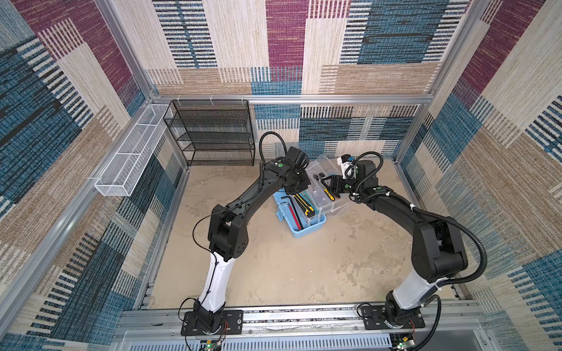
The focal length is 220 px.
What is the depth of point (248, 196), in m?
0.59
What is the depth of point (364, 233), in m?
0.96
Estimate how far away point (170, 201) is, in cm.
112.0
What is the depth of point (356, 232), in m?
0.96
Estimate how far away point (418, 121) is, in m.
1.07
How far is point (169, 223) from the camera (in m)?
1.04
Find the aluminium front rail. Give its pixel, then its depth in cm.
(328, 321), 76.3 cm
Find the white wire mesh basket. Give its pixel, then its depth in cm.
(150, 126), 89.4 cm
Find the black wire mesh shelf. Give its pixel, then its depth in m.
(209, 132), 1.126 m
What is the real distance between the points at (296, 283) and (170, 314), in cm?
45.7
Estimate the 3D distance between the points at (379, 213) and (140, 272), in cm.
103.6
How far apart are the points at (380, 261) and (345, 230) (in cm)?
17.9
